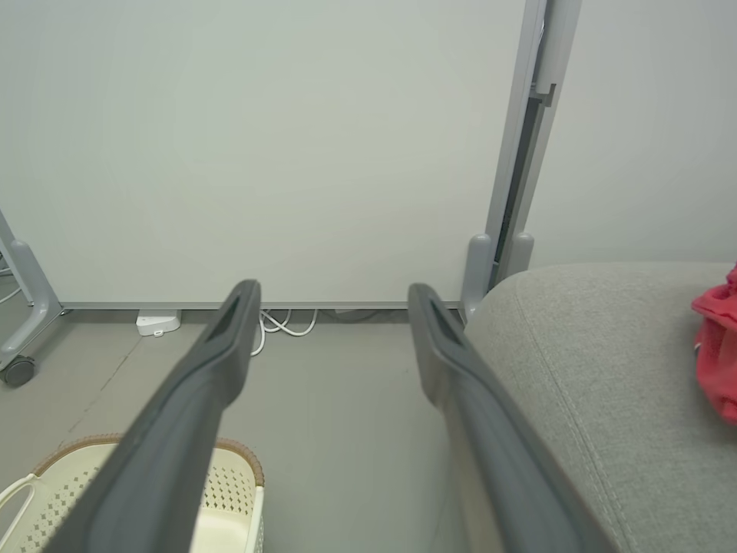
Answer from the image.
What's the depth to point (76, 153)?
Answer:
62.3 cm
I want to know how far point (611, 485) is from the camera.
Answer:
24.5 cm
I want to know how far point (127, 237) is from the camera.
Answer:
72.1 cm
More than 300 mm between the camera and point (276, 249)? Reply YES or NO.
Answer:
YES
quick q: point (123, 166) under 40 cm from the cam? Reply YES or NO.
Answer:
NO
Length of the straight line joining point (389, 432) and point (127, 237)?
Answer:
63.5 cm
